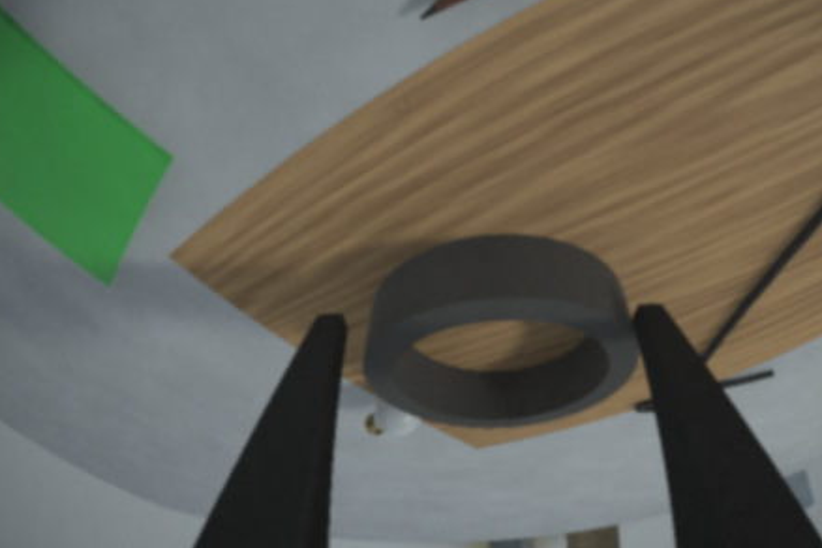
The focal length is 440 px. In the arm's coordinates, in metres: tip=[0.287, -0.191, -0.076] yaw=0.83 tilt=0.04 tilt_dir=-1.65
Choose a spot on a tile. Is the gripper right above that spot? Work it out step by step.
Tile: at (53, 145)
Where the gripper would land: (491, 268)
Error right in the picture ≈ -0.147 m
Error up in the picture ≈ 0.060 m
Picture right, in the arm's axes = (cos(yaw), sin(yaw)) = (cos(0.83), sin(0.83)) = (0.675, 0.738)
Picture up, in the arm's axes = (-sin(yaw), cos(yaw)) = (-0.738, 0.675)
Move = error right × picture right + error up × picture up = -0.147 × (0.675, 0.738) + 0.060 × (-0.738, 0.675) = (-0.144, -0.068) m
Target = tip + move = (0.287, -0.191) + (-0.144, -0.068) = (0.143, -0.259) m
Distance to move = √((-0.144)² + (-0.068)²) = 0.159 m
Lined up (within 0.02 m)? 0.159 ≥ 0.02, so no
